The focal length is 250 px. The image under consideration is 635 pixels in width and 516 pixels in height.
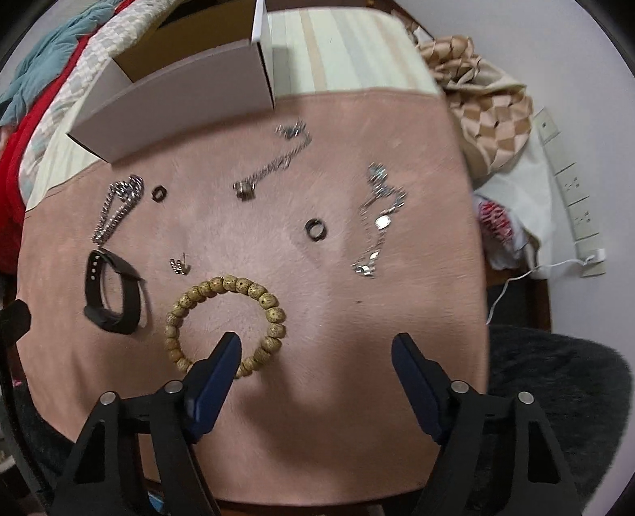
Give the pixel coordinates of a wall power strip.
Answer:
[573, 190]

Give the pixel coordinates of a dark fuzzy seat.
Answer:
(561, 401)

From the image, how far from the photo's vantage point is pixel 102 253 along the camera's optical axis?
13.6cm

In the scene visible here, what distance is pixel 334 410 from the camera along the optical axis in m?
0.13

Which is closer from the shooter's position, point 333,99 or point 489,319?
point 333,99

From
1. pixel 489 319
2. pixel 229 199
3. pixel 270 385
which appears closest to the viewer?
pixel 270 385

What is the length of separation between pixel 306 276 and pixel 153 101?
6.87 inches

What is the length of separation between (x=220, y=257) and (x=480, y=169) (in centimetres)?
53.4

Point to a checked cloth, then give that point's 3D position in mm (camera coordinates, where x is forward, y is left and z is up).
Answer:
(488, 101), at (421, -423, 398)

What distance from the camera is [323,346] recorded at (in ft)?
0.46

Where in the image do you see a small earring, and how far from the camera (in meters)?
(179, 266), 0.151 meters

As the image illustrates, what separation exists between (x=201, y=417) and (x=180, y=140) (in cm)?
20.4

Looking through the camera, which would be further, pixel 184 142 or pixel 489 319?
pixel 489 319

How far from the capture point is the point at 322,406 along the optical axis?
0.432ft

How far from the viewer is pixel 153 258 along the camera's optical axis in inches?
6.03

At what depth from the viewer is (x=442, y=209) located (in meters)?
0.15

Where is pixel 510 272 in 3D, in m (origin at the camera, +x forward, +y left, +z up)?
(0.534, -0.529, -0.033)

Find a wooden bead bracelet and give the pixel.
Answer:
(224,324)

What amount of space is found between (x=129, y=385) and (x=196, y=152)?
193 mm

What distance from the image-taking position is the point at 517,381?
0.14 meters

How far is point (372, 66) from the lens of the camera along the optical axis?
0.18 m

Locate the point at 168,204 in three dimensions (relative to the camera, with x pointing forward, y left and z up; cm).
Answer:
(16.1, 11.1, 4.1)
